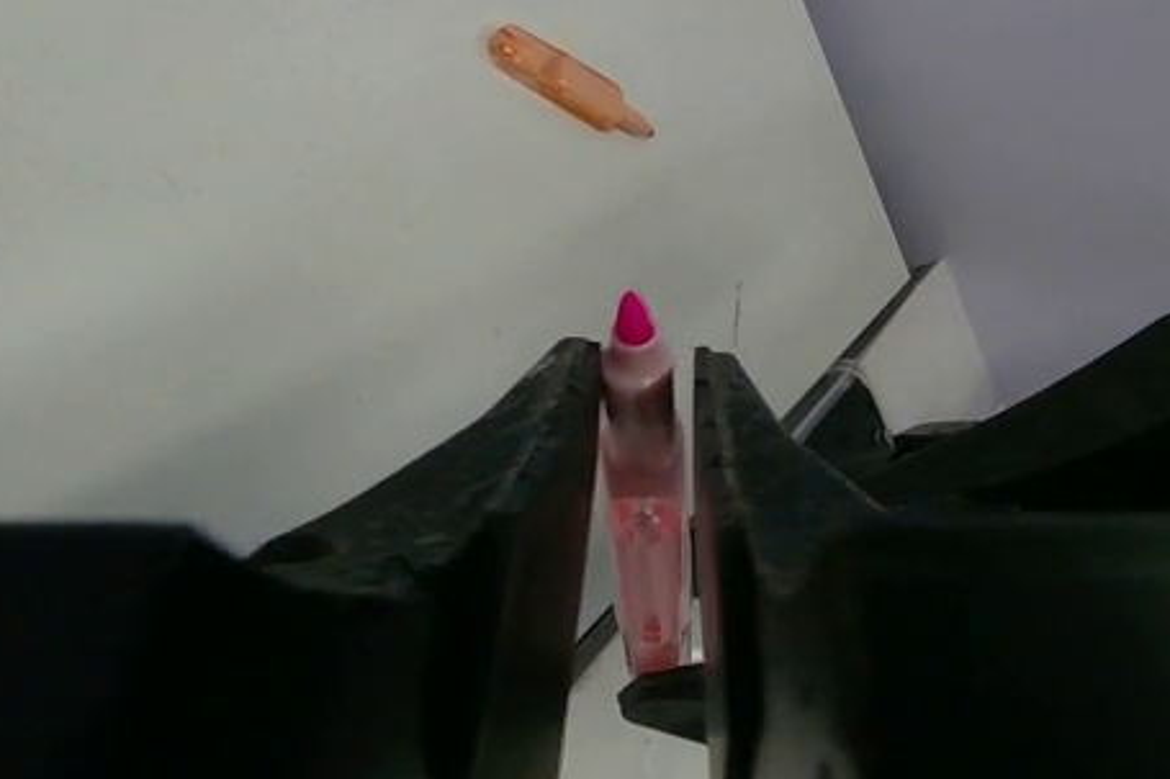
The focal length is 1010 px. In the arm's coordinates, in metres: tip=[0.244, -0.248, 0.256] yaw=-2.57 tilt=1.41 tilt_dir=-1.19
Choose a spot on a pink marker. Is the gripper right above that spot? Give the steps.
Pink marker: pixel (644, 456)
Spot straight below the gripper: (640, 366)
Error right in the picture ≈ 0.005 m
Error up in the picture ≈ -0.011 m
Picture right, in the arm's axes = (cos(yaw), sin(yaw)) = (cos(-2.57), sin(-2.57)) = (-0.841, -0.541)
Picture up, in the arm's axes = (-sin(yaw), cos(yaw)) = (0.541, -0.841)
Move = error right * picture right + error up * picture up = 0.005 * (-0.841, -0.541) + (-0.011) * (0.541, -0.841) = (-0.010, 0.007) m
Target = tip + move = (0.244, -0.248) + (-0.010, 0.007) = (0.234, -0.241) m
Length of the move = sqrt((-0.010)^2 + 0.007^2) = 0.012 m
Lined up (within 0.02 m)? 0.012 < 0.02, so yes
